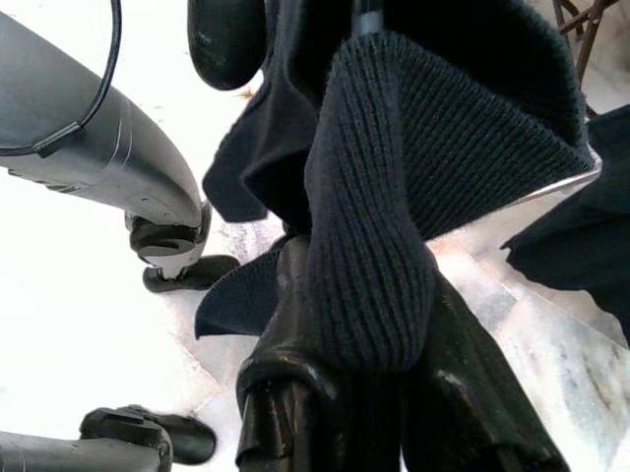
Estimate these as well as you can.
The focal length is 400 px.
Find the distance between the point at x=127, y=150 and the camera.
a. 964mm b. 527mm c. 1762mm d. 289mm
d

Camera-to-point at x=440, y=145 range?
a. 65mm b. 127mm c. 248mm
a

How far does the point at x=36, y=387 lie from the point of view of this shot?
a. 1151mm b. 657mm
b

